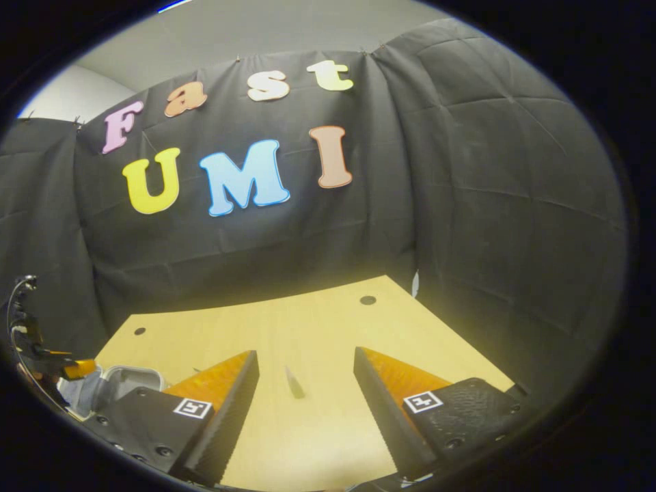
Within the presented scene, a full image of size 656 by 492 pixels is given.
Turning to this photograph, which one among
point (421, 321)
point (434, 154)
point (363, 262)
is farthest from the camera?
point (363, 262)

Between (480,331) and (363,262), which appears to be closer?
(480,331)

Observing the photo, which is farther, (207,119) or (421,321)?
(207,119)

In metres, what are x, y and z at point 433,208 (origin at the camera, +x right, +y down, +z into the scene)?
(0.431, -0.171, 0.808)

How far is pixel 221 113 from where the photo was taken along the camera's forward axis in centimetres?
73.8

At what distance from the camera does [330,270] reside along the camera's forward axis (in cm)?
94.2

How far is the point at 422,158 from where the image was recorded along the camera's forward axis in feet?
2.560

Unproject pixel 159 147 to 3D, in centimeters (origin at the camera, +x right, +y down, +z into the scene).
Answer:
(-76.7, -54.4, 70.0)

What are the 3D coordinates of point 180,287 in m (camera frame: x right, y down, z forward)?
(-0.692, 0.222, 0.854)

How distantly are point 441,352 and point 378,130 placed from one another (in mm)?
951

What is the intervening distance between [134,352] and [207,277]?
0.518 m

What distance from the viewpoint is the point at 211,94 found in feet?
2.313

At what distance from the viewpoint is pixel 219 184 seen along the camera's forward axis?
0.799m

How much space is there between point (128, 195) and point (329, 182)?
0.968 metres

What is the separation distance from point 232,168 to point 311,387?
2.941ft

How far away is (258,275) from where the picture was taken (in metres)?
0.900

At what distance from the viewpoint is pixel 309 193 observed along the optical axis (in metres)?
0.870

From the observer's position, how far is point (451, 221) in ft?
2.427

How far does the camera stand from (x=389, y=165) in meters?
0.868

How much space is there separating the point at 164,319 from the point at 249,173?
750mm

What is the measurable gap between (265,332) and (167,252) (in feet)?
2.166

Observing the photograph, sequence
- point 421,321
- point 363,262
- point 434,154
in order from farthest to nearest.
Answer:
point 363,262 > point 434,154 > point 421,321
